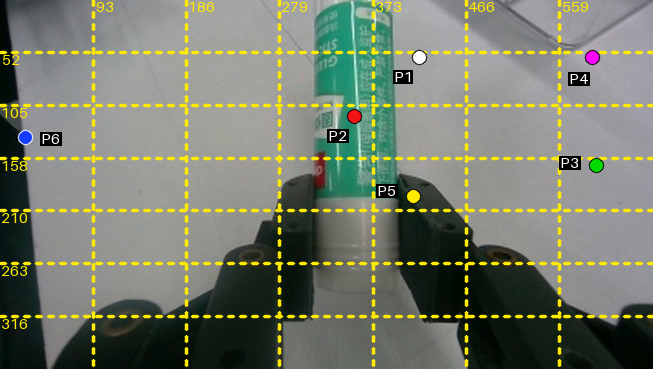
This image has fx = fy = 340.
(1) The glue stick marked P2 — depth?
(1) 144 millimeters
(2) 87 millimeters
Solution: 2
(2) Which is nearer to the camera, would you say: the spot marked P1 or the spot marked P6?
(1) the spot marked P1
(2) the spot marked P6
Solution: 1
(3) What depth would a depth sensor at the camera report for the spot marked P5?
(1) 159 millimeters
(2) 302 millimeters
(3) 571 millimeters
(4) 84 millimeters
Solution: 4
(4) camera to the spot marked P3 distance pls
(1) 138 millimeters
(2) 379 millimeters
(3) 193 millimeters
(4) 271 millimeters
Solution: 1
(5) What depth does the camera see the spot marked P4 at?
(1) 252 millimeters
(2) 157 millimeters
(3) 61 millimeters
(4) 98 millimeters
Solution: 2
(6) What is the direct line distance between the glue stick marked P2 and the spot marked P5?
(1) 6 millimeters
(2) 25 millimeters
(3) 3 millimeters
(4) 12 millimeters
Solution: 2
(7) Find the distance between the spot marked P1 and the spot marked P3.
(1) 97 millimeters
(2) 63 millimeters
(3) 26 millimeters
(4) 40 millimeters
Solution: 1
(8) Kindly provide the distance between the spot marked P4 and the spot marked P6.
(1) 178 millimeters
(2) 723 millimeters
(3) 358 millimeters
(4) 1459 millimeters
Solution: 3
